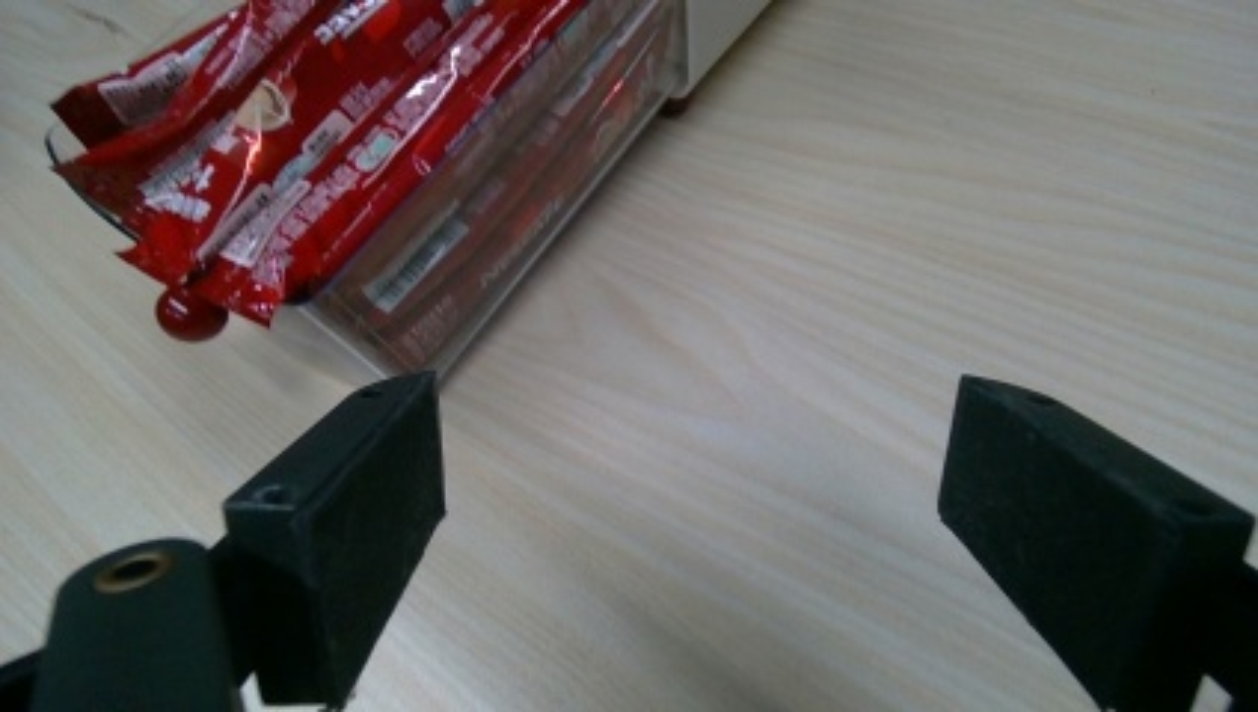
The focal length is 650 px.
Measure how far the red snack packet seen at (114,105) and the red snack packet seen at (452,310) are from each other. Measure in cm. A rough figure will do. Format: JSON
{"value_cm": 11}
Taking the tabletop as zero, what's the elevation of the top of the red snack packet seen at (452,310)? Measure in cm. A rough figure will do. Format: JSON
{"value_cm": 4}
